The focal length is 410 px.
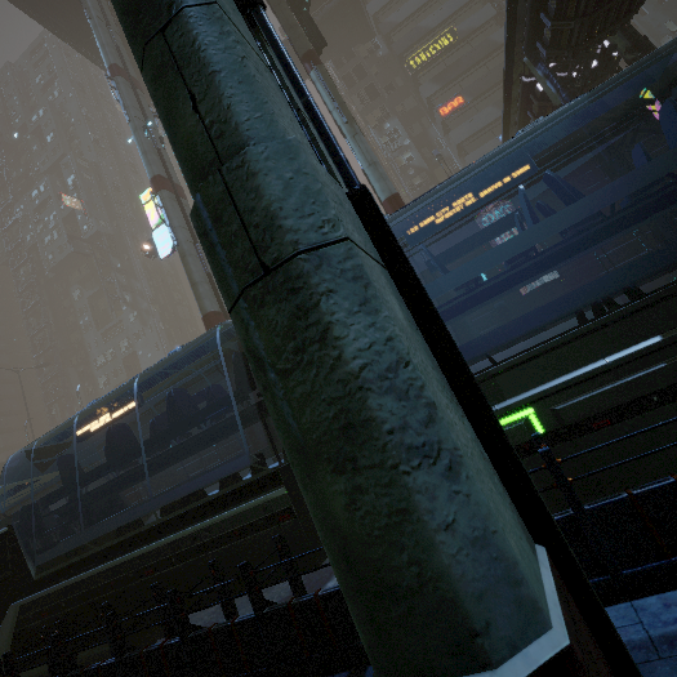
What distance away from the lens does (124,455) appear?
25.7ft

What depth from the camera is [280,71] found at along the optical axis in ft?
11.6

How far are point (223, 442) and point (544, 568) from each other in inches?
1402

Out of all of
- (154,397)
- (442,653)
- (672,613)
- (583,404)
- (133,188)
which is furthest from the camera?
(133,188)

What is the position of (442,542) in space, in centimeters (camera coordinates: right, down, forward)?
(39, 76, 164)

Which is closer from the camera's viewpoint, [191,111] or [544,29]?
[191,111]

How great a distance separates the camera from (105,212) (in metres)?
60.6

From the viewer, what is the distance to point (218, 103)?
2149mm

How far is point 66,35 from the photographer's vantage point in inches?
1279

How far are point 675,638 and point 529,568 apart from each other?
2319 mm

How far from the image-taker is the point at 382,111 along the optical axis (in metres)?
43.1

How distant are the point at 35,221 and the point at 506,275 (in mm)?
77369

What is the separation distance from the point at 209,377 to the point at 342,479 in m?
36.1

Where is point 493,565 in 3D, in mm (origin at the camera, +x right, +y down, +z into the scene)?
(576, 851, 1655)

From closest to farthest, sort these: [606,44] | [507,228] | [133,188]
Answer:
[507,228], [606,44], [133,188]

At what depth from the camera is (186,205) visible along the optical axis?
2371 cm

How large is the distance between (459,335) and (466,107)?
3202 centimetres

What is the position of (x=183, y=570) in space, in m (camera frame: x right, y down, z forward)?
(-2.61, 3.86, 6.98)

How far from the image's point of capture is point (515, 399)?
5.37 metres

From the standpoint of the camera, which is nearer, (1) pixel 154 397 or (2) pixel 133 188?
(1) pixel 154 397

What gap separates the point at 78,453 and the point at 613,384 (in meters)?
48.0

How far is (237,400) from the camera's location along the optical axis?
701 cm

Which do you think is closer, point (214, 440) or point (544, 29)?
point (214, 440)
